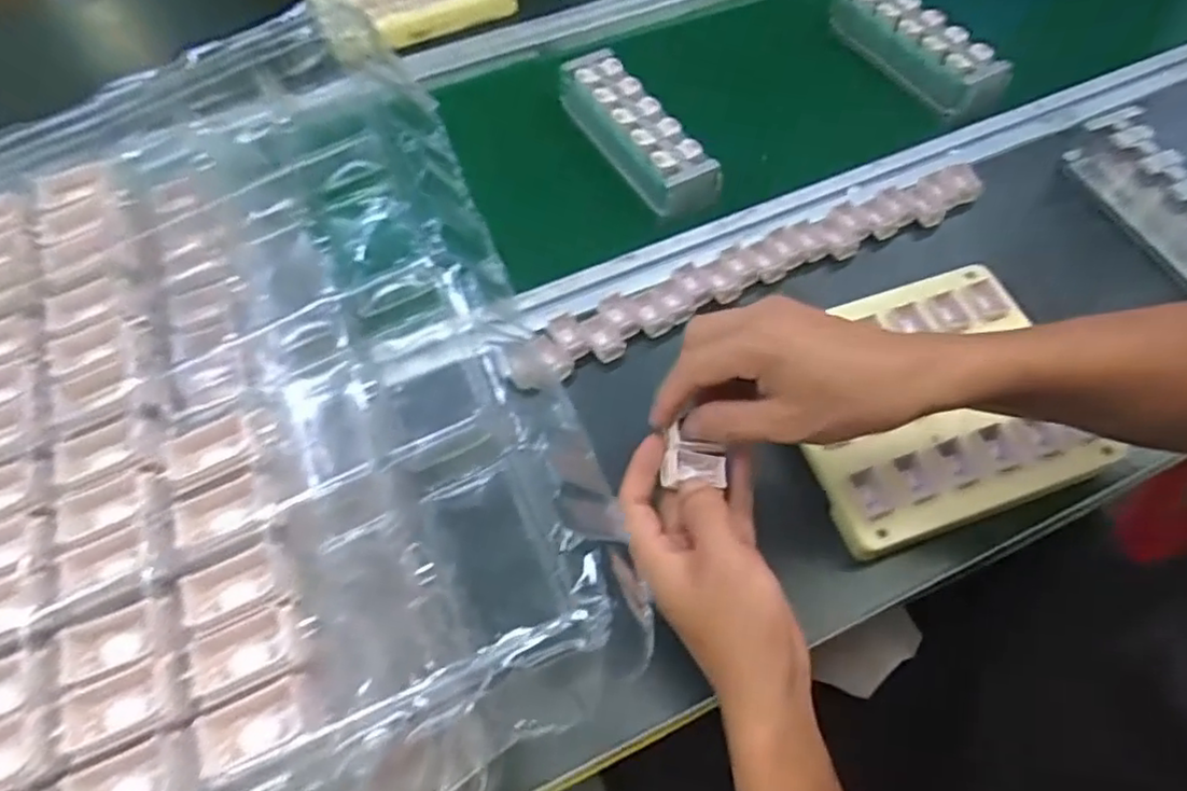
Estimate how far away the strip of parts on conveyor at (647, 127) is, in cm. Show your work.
Endpoints: (571, 59), (704, 210)
Actual size ~ 18.2 cm
Size in pixels = sqrt((704 - 571)**2 + (210 - 59)**2) = 201 px
Focal length ~ 730 px
Distance = focal length * actual size / size in pixels = 730 * 18.2 / 201 = 66.1 cm
